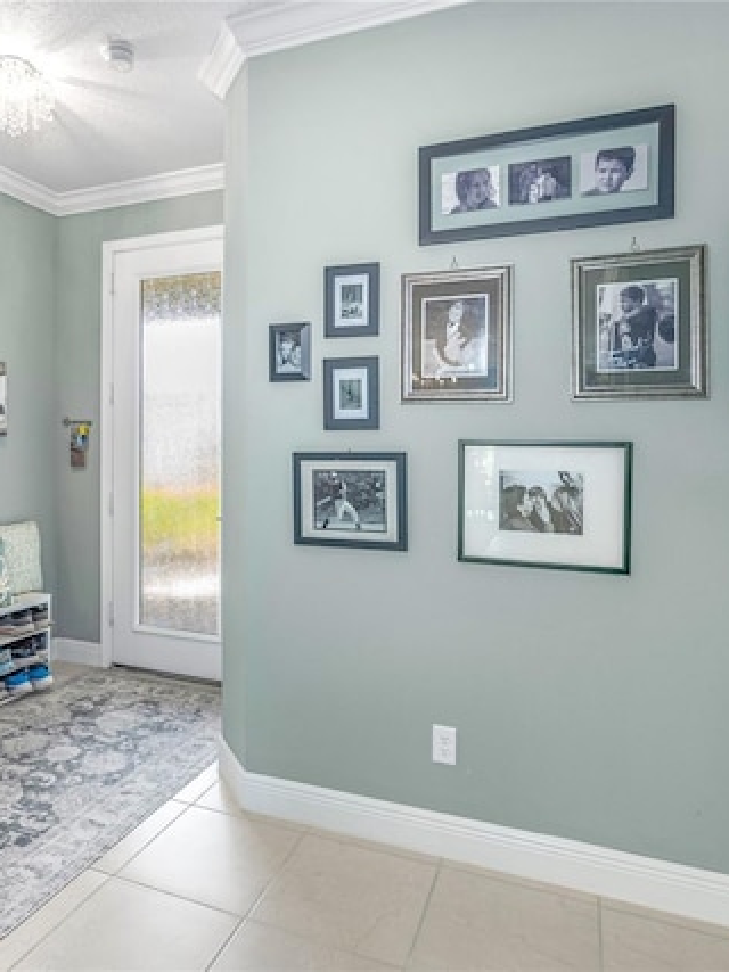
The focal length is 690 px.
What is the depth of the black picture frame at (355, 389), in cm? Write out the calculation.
Edges: (351, 357), (351, 430)
Actual size: about 23.5 cm
Size in pixels = 430 - 357 = 73 px
Depth = focal length * actual size / size in pixels = 690 * 23.5 / 73 = 222.1 cm
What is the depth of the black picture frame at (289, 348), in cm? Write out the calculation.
Edges: (289, 322), (289, 381)
Actual size: about 19.8 cm
Size in pixels = 381 - 322 = 59 px
Depth = focal length * actual size / size in pixels = 690 * 19.8 / 59 = 231.6 cm
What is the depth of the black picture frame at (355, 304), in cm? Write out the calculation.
Edges: (351, 264), (351, 337)
Actual size: about 23.4 cm
Size in pixels = 337 - 264 = 73 px
Depth = focal length * actual size / size in pixels = 690 * 23.4 / 73 = 221.2 cm
